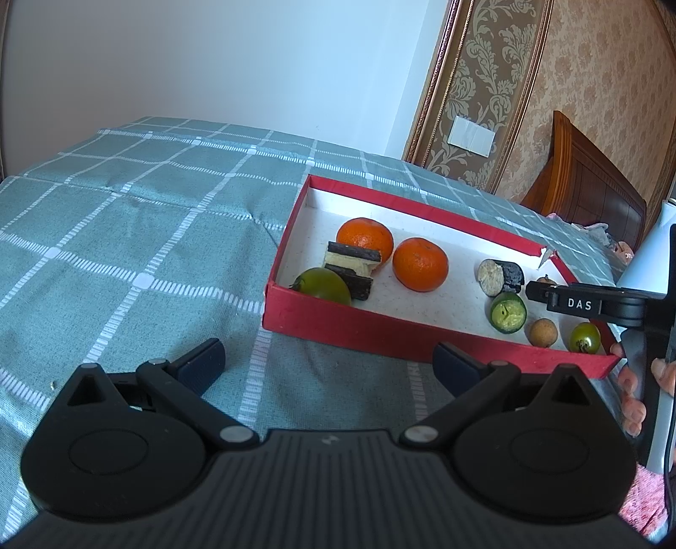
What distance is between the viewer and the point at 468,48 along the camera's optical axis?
0.65 meters

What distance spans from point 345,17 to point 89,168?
70.9 centimetres

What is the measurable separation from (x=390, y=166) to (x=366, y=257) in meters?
0.41

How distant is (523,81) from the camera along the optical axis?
74.4 cm

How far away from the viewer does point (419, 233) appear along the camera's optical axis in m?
0.33

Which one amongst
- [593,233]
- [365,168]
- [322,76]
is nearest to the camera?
[365,168]

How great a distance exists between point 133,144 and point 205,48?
16.61 inches

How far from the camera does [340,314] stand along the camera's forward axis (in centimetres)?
16.1

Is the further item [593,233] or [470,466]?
[593,233]

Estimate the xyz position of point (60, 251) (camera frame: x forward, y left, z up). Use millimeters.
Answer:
(167, 207, 16)

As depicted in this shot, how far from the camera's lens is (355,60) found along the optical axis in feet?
2.28

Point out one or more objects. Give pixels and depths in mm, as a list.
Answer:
- green checked cloth [126,236]: 204 mm

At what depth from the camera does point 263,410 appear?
0.444 ft

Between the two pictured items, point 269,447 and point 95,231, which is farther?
point 95,231

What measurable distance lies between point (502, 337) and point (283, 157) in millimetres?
375

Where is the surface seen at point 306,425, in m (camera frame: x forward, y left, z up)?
(0.135, 0.014, -0.071)

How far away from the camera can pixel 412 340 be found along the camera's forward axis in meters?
0.17

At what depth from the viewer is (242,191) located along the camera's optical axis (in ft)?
1.02
